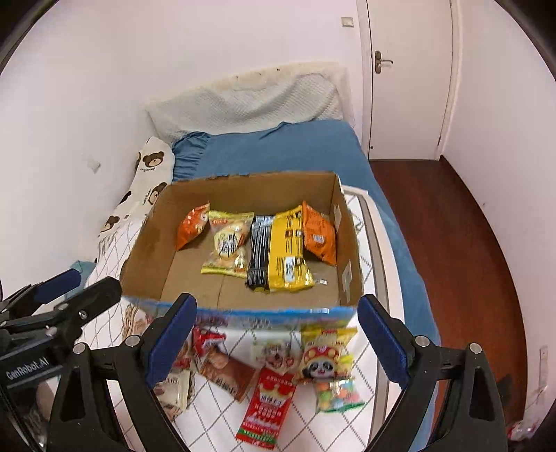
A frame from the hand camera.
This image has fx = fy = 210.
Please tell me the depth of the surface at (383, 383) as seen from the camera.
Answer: 25.2 cm.
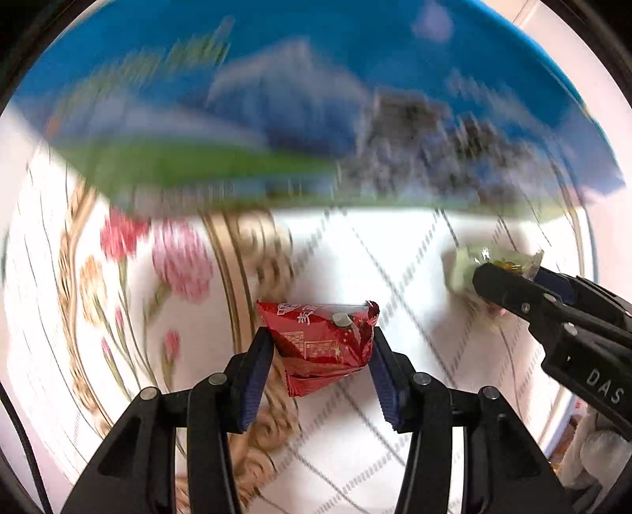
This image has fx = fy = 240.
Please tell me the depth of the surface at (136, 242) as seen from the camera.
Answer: 11.8 cm.
